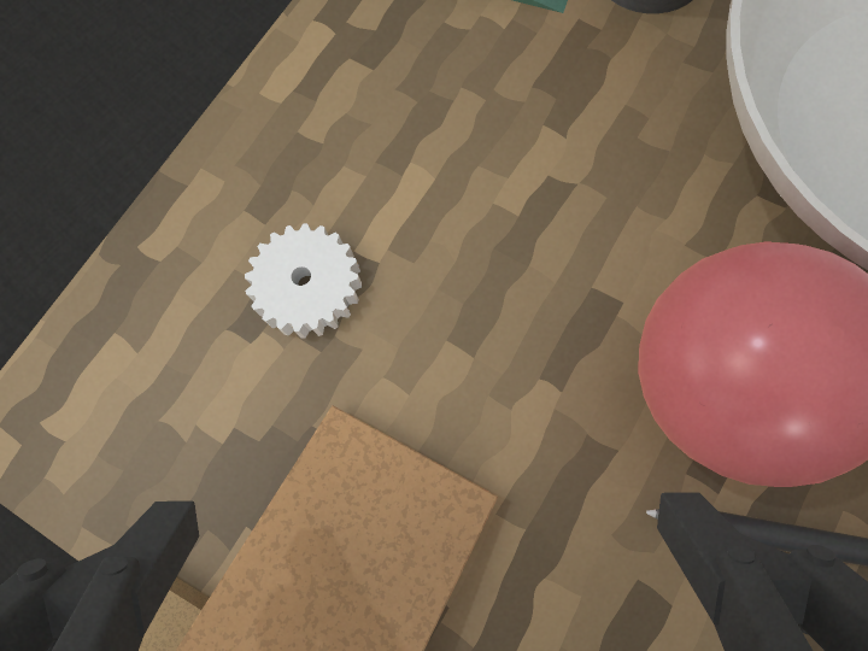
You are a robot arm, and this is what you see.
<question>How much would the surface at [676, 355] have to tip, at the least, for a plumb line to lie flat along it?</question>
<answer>27 degrees</answer>
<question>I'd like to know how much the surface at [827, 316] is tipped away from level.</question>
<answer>10 degrees</answer>
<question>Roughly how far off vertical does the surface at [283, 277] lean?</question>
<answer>90 degrees</answer>
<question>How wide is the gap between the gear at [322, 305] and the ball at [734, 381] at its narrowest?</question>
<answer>4 inches</answer>
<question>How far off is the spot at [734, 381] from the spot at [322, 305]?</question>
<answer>5 inches</answer>
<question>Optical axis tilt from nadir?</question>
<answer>15 degrees</answer>
